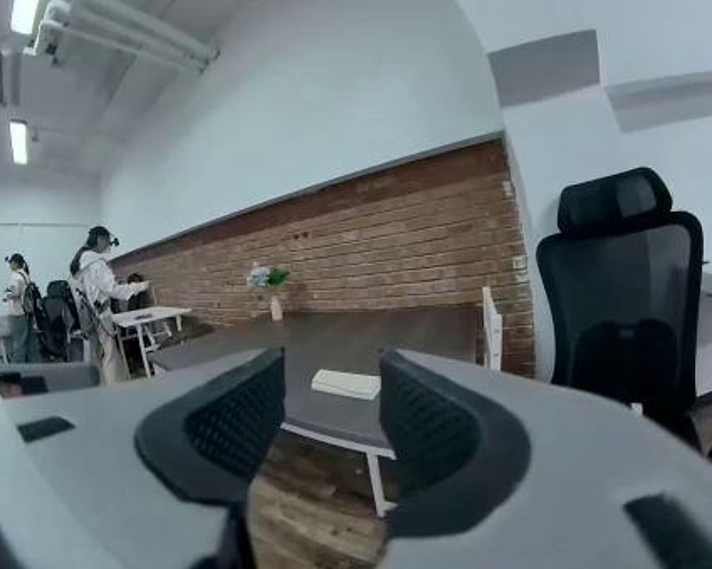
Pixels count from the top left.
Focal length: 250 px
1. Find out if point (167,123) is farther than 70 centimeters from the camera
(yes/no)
Yes
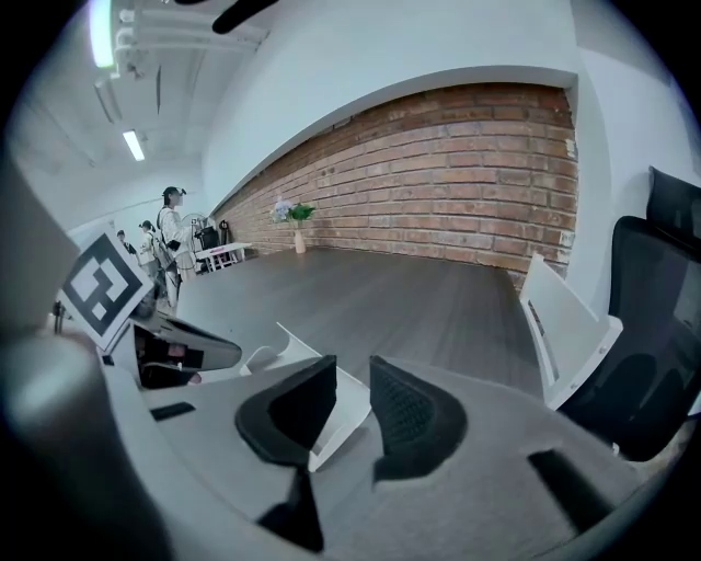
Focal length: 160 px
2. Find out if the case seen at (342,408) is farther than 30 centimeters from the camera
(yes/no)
No
